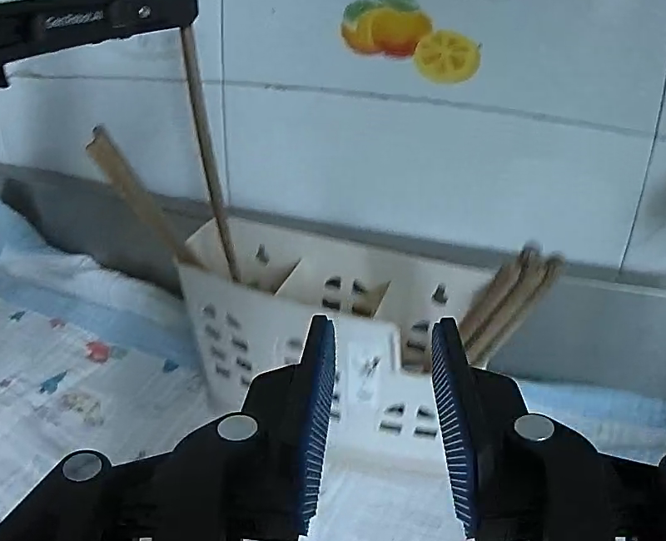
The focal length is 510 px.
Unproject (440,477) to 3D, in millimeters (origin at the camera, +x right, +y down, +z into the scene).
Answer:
(72, 146, 333)

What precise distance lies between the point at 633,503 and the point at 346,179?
0.35 m

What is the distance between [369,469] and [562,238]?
22.0 cm

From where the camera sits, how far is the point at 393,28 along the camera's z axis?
0.32m

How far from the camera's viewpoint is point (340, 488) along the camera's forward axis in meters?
0.33

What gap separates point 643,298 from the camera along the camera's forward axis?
333 millimetres

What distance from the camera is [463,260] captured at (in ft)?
1.24

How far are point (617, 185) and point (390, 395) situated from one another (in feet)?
0.71

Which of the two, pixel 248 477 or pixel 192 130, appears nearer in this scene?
pixel 248 477

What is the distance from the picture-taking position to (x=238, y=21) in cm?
35.2

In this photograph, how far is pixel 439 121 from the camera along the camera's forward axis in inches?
13.57

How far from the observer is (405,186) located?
0.38 meters

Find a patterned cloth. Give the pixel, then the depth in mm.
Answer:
(46,454), 333 mm

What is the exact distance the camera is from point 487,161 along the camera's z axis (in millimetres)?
348

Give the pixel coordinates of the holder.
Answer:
[246,345]

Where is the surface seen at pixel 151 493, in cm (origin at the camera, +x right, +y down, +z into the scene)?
(-2.8, 3.4, 7.0)

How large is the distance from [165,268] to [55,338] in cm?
13.3

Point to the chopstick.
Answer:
(200, 104)

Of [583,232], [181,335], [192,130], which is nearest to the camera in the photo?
[583,232]
